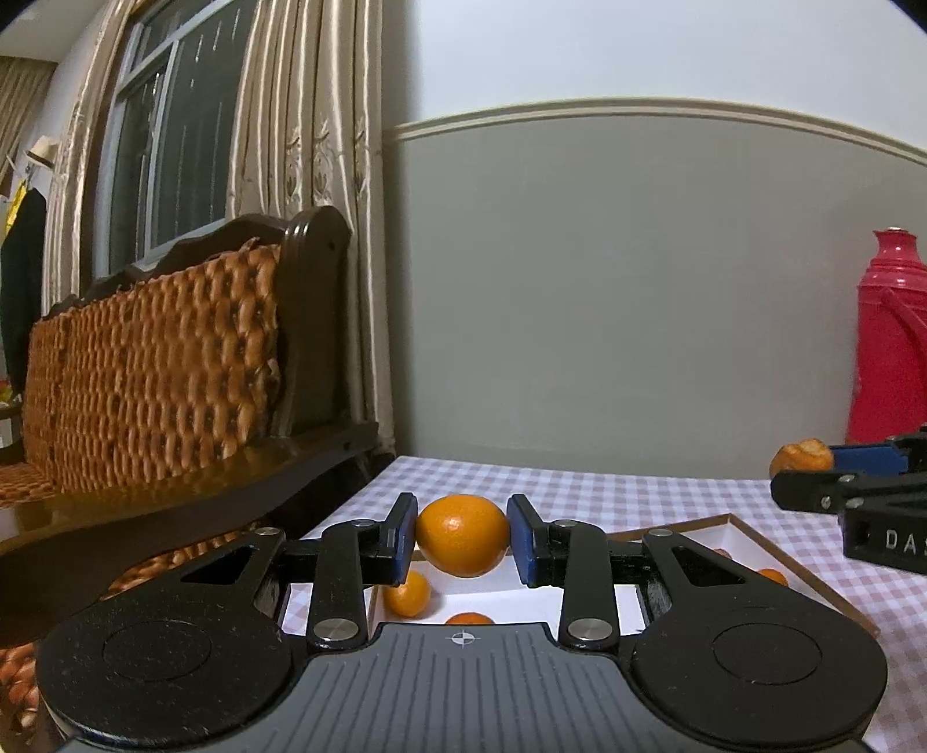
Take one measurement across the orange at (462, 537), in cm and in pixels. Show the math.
Actual size ≈ 2.8 cm
Edges: (462, 494), (462, 577)
Size in pixels = 577 - 494 = 83 px
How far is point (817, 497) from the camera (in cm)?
13.6
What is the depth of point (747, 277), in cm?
50.9
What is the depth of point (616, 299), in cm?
58.6
